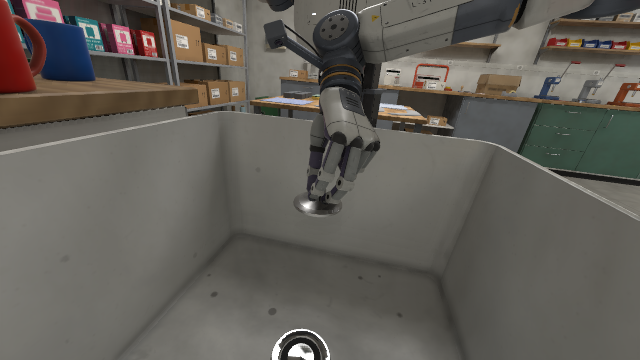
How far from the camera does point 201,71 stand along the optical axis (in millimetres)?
2971

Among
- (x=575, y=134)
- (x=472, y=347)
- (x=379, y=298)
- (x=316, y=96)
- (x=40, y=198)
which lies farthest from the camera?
(x=575, y=134)

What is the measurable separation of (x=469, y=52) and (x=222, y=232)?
4.101 meters

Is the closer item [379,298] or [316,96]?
[379,298]

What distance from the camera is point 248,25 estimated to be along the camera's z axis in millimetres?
3812

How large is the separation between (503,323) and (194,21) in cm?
302.3

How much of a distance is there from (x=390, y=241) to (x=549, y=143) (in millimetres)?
3657

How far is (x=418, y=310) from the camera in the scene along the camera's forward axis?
455 mm

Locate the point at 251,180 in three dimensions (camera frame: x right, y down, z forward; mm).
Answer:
(-164, 1, 567)

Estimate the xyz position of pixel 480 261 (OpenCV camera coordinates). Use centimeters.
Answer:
(26.6, 13.5, 39.3)

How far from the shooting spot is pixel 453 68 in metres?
3.446

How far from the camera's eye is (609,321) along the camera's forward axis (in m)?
0.198

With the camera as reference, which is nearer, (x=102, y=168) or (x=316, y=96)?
(x=102, y=168)

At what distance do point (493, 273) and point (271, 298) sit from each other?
0.377 metres

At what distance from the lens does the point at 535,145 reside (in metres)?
2.986

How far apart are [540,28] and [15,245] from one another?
472.0cm

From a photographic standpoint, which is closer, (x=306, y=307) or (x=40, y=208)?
(x=40, y=208)

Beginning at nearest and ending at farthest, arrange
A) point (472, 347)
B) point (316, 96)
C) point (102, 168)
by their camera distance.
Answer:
1. point (102, 168)
2. point (472, 347)
3. point (316, 96)

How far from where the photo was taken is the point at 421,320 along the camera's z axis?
43.6 centimetres

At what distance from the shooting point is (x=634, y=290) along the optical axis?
186 millimetres

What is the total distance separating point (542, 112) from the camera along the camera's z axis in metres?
2.841

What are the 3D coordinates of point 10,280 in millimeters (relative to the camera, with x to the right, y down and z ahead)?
(-297, 96, 227)

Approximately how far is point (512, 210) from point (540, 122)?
3576mm
